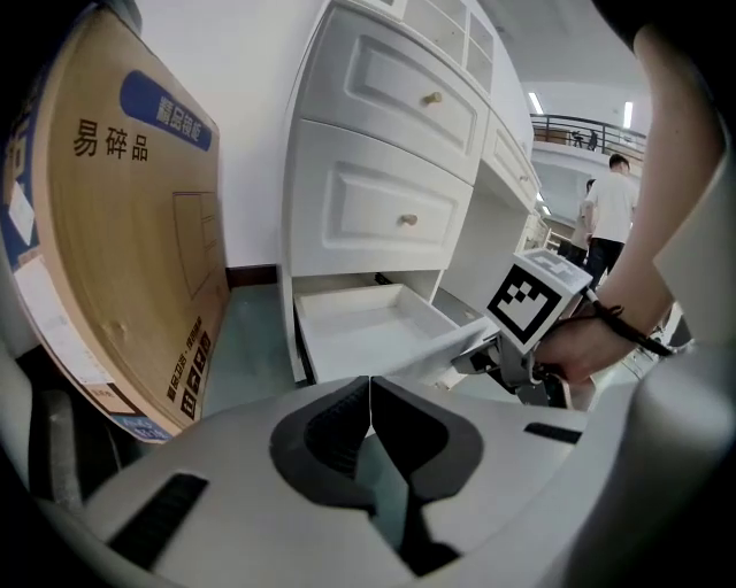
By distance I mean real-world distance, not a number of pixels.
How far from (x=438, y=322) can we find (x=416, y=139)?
401 mm

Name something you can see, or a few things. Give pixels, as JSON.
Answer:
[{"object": "person", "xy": [610, 207]}]

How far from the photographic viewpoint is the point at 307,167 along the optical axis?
0.601 feet

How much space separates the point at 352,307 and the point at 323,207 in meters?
0.298

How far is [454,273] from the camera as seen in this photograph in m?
1.021

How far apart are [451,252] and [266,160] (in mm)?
716

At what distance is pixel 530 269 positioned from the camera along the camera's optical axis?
4.49 inches

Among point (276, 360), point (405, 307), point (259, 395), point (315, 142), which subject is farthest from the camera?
point (405, 307)

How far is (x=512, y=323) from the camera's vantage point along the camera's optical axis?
129mm

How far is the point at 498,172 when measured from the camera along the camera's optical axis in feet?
1.158

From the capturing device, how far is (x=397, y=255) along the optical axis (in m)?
0.326

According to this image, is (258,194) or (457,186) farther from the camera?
(258,194)

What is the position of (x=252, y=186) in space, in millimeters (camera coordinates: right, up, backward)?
(-444, 407, -528)

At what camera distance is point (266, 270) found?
2.443 ft

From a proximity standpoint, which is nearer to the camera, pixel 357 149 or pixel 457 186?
pixel 357 149

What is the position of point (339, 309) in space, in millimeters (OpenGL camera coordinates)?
(-77, -44, -454)

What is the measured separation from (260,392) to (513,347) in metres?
0.490

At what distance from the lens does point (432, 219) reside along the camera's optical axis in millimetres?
324
